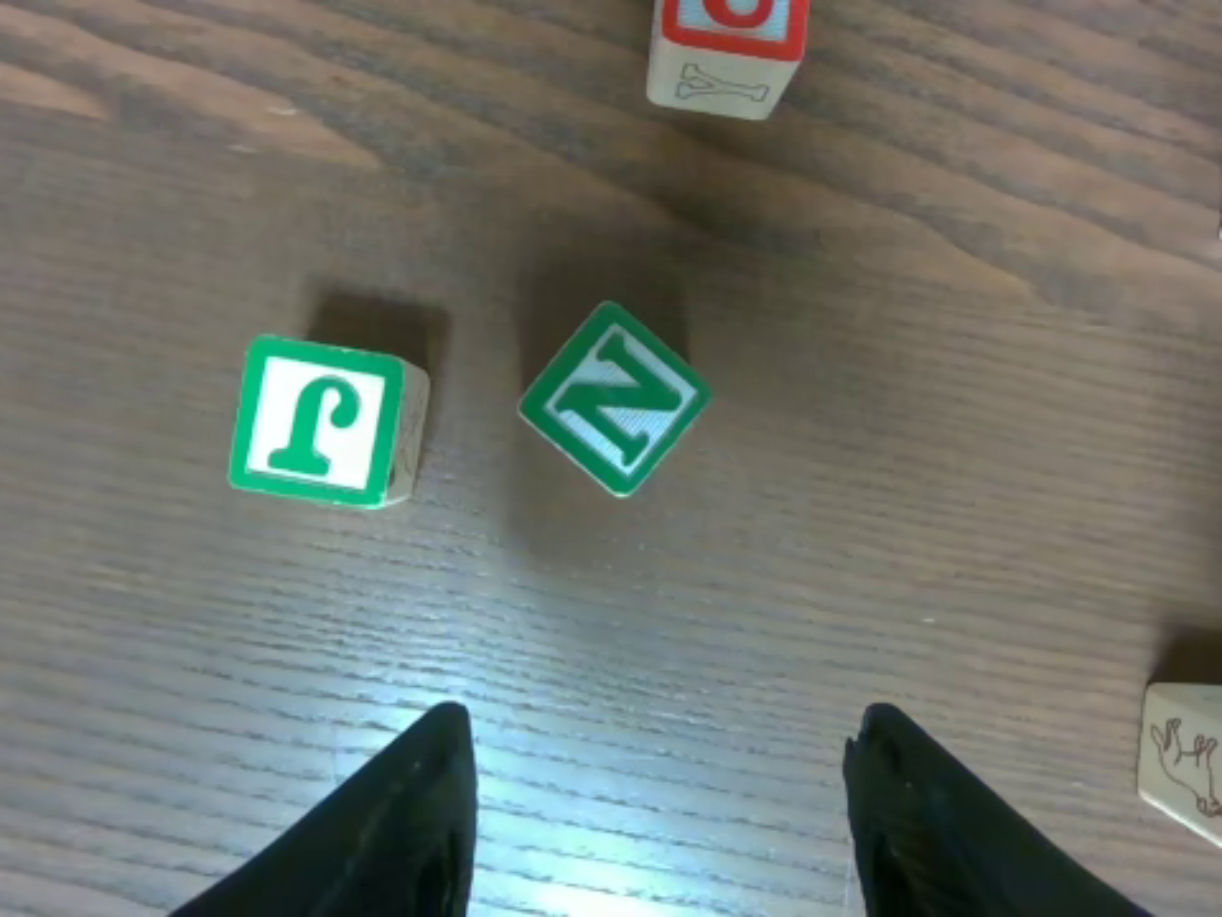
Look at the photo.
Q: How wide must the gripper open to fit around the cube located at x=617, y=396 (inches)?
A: 1.1
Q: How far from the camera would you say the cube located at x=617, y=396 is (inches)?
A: 6.5
